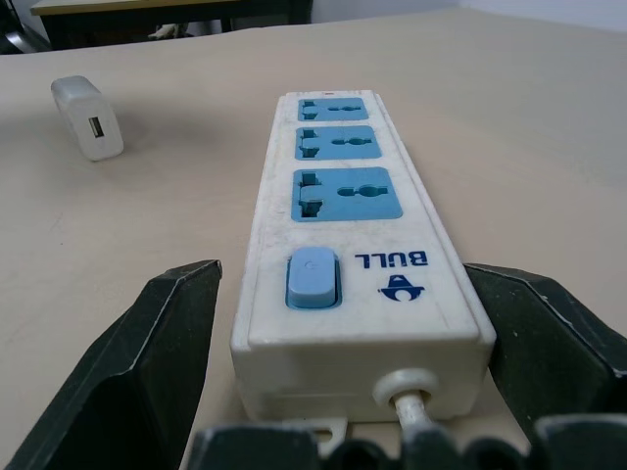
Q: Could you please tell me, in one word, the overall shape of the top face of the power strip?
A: Rectangular
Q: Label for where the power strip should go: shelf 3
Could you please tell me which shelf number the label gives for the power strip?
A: The label says the power strip should go on shelf 3.
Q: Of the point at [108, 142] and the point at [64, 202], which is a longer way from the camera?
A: The point at [108, 142].
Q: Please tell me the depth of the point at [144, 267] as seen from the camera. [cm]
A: 15.5 cm.
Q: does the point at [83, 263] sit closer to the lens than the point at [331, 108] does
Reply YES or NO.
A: YES.
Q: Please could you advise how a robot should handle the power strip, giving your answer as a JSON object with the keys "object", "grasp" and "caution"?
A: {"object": "power strip", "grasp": "hold it firmly by its two long sides", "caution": "avoid pulling on the cord or pressing the switch"}
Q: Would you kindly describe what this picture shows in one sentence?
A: A white power strip with blue sockets and a blue switch lies on a pale tabletop between dark gripper fingers, with a small white plug-like block off to the left.
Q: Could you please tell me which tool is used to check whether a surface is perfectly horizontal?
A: A spirit level
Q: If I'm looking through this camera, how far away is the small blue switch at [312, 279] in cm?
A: 8.4 cm.
